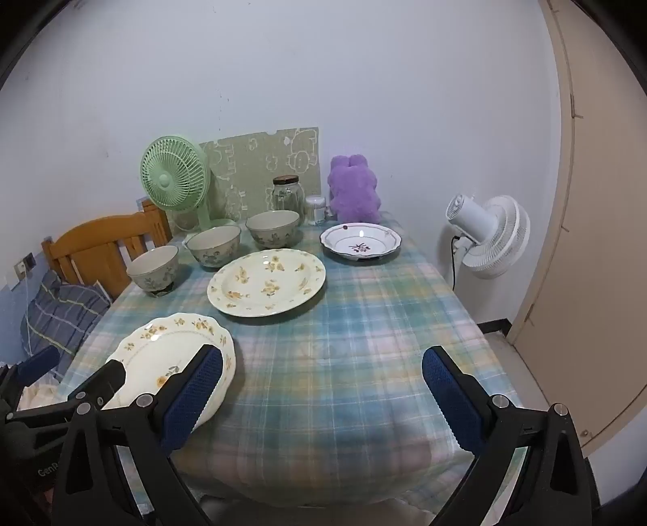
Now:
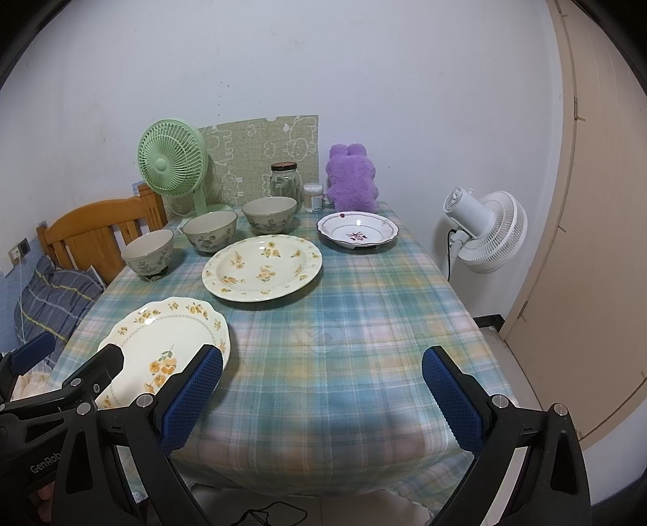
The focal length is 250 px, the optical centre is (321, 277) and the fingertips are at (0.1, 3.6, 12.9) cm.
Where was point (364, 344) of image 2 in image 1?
[369, 356]
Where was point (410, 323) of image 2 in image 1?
[415, 333]
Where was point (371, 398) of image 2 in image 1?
[376, 410]
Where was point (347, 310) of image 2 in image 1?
[352, 323]
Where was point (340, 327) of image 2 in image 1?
[345, 340]
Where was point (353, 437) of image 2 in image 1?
[359, 448]
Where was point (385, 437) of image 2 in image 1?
[391, 448]
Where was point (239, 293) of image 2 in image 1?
[245, 309]
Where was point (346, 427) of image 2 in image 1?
[352, 439]
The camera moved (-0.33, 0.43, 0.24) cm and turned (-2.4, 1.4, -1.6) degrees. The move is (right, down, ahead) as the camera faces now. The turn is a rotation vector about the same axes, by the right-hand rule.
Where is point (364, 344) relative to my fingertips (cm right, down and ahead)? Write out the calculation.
Same point in image 1: (369, 356)
Lens distortion: small
Without the rotation = (369, 356) rotated by (2.4, -1.4, 1.6) degrees = (360, 346)
Disparity in x = 360 − 364 = -4 px, too small to triangulate
Estimated depth ≈ 30.9 cm
Right of the camera ≈ 5.5 cm
Down from the camera ≈ 8.7 cm
Offset = (right, down, depth) − fingertips = (5.5, 8.7, 30.9) − (0.1, 3.6, 12.9) = (5.4, 5.1, 18.0) cm
Between the fingers? no
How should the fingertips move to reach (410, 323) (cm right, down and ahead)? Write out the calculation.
Same point in image 1: (415, 333)
Lens distortion: small
Without the rotation = (415, 333) rotated by (2.4, -1.4, 1.6) degrees = (406, 324)
Disparity in x = 406 − 410 = -4 px, too small to triangulate
Estimated depth ≈ 33.6 cm
Right of the camera ≈ 12.7 cm
Down from the camera ≈ 6.5 cm
Offset = (right, down, depth) − fingertips = (12.7, 6.5, 33.6) − (0.1, 3.6, 12.9) = (12.6, 2.9, 20.7) cm
Between the fingers? no
